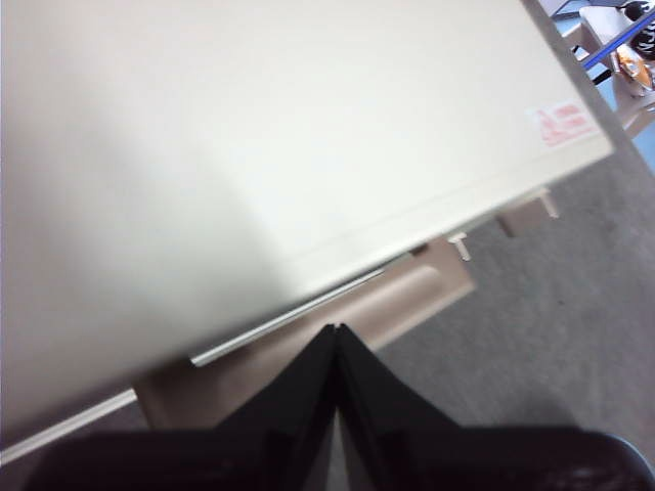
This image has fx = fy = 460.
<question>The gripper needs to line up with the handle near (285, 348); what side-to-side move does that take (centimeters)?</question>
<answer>Left 1.7 centimeters</answer>
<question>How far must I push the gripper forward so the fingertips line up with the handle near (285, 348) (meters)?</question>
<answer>0.026 meters</answer>
